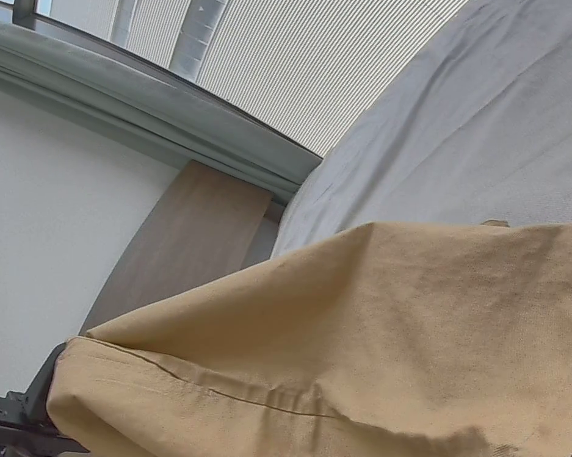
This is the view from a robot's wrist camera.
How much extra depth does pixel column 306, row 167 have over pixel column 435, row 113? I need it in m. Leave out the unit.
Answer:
0.87
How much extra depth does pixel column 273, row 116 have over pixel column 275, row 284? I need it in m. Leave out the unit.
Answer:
1.10
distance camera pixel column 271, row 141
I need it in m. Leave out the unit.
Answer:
1.30
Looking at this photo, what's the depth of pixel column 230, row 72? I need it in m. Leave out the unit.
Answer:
1.26
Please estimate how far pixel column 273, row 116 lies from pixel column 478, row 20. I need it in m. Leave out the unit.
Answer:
0.90
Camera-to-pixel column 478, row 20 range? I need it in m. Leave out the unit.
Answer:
0.54
